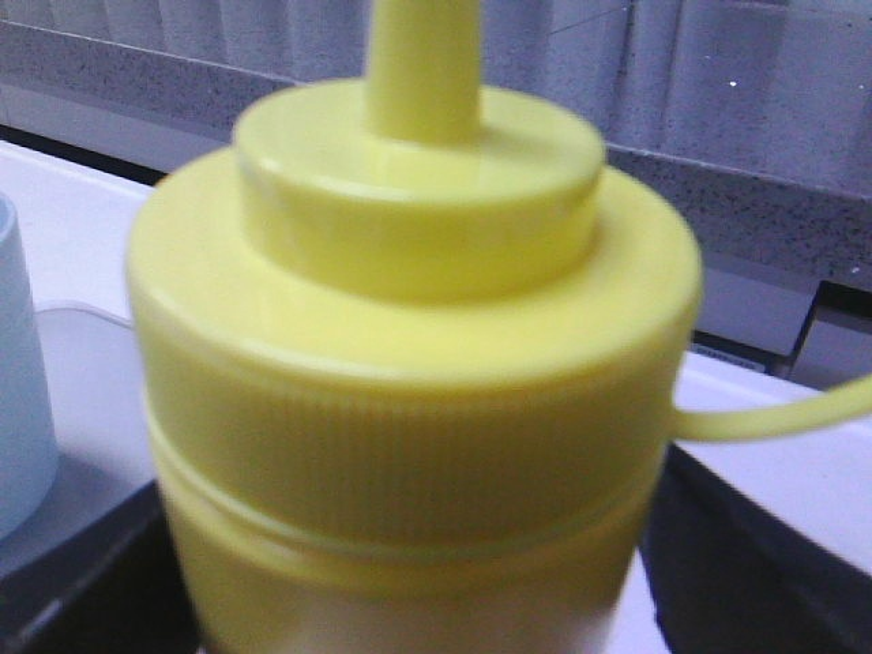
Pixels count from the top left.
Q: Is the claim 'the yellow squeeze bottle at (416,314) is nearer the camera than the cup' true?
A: yes
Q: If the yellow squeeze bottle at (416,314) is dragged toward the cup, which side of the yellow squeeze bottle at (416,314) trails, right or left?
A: right
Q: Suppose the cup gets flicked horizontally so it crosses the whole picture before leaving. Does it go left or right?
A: right
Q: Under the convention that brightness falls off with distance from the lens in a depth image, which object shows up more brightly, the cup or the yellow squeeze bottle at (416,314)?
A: the yellow squeeze bottle
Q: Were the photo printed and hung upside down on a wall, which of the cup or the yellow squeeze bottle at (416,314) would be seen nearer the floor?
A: the yellow squeeze bottle
